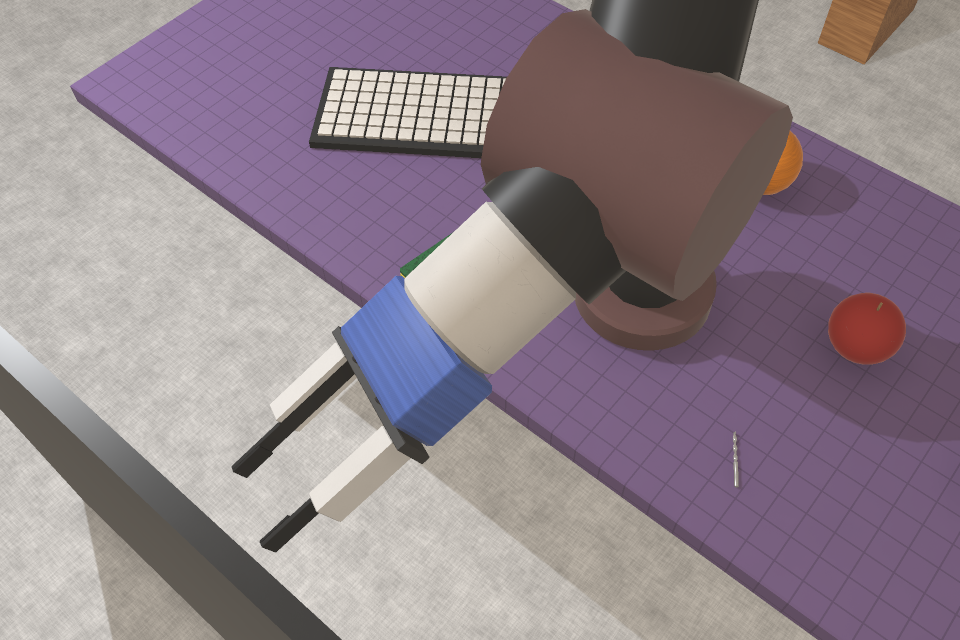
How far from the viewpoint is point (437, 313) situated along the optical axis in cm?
47.0

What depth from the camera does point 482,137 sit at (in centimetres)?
109.0

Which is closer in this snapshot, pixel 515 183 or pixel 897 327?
pixel 515 183

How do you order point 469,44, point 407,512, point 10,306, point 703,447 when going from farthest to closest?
point 10,306
point 407,512
point 469,44
point 703,447

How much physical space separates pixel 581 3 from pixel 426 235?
5.297 ft

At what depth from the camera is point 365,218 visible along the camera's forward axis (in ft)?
3.433

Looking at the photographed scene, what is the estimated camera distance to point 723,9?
0.458 m

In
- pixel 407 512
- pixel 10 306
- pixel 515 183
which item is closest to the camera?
pixel 515 183

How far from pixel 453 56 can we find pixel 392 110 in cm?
13.6

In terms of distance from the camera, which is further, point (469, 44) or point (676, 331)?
point (469, 44)

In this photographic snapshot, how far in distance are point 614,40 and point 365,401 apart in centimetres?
138.5

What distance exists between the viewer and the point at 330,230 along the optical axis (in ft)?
3.404

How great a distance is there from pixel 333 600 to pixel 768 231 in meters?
0.965

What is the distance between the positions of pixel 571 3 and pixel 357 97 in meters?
1.465

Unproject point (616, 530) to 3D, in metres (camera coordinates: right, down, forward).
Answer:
(0.238, 0.366, 1.632)

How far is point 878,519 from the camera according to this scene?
840 mm

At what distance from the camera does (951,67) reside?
7.475 feet

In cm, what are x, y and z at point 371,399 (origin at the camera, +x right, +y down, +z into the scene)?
(-5.7, 4.2, 49.6)

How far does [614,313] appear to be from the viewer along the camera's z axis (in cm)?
92.7

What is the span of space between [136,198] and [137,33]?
0.571m

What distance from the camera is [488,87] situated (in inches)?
44.84

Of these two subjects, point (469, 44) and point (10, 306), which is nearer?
point (469, 44)

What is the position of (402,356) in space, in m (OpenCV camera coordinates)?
(-0.040, 0.019, 0.489)
